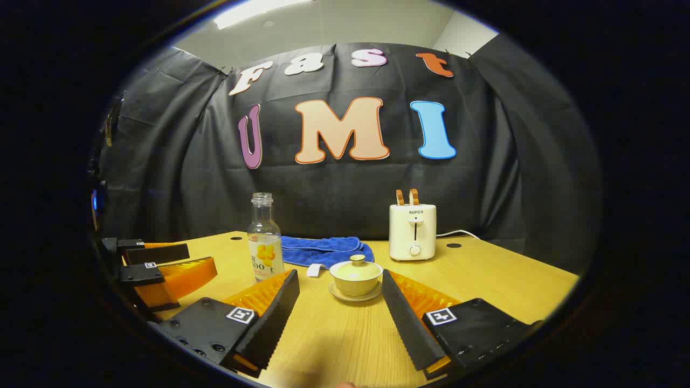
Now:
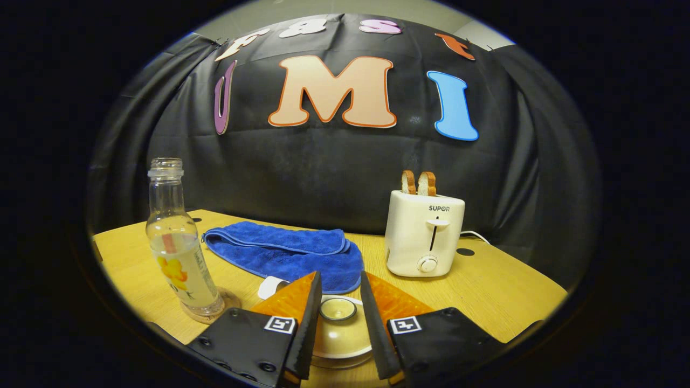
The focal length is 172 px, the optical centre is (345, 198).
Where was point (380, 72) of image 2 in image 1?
[374, 111]
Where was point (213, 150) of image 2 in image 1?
[246, 182]
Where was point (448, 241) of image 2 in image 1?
[426, 233]
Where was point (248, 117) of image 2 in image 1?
[275, 154]
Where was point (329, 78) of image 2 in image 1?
[336, 122]
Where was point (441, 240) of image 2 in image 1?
[421, 232]
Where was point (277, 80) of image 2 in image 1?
[295, 123]
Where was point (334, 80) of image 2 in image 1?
[340, 123]
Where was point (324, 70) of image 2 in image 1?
[331, 114]
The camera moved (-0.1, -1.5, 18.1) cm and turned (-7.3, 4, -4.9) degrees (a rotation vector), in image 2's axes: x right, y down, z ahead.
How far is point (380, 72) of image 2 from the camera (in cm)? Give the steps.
Same point in image 1: (374, 111)
Lens distortion: too large to triangulate
Depth by eye ≈ 41.0 cm
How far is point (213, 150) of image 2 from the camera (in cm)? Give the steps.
Same point in image 1: (246, 182)
Lens distortion: too large to triangulate
Depth by eye ≈ 47.8 cm
